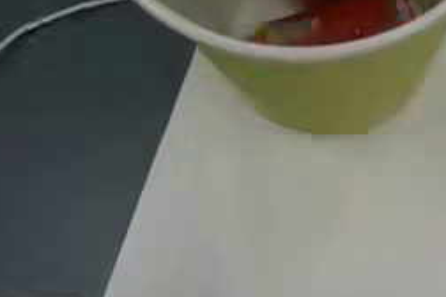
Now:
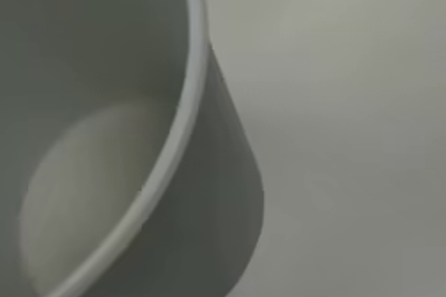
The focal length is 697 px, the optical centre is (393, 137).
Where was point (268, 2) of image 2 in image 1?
[317, 253]
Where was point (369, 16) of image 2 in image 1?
[416, 278]
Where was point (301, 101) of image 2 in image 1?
out of view
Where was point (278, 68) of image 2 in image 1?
out of view
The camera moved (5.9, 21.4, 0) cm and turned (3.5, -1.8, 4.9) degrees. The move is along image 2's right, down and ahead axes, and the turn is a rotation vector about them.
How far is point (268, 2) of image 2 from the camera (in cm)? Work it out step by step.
In image 1: (317, 253)
Lens distortion: small
With the camera's turn undone = (317, 253) rotated by (-3.5, 1.8, -4.9) degrees = (350, 302)
Parallax in y = 302 − 2 = 300 px
Pixels from centre = 302 − 137 = 165 px
Depth = (focal length × move down − pixels from centre × move ahead) ÷ parallax = (697 × 21.4 − 165 × 0) ÷ 300 = (14915.8 − 0) ÷ 300 = 14915.8 ÷ 300 = 49.7 cm
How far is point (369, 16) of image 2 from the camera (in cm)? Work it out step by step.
In image 1: (416, 278)
Lens distortion: small
With the camera's turn undone = (416, 278) rotated by (-3.5, 1.8, -4.9) degrees = (452, 320)
Parallax in y = 320 − 16 = 304 px
Pixels from centre = 320 − 137 = 183 px
Depth = (focal length × move down − pixels from centre × move ahead) ÷ parallax = (697 × 21.4 − 183 × 0) ÷ 304 = (14915.8 − 0) ÷ 304 = 14915.8 ÷ 304 = 49.1 cm
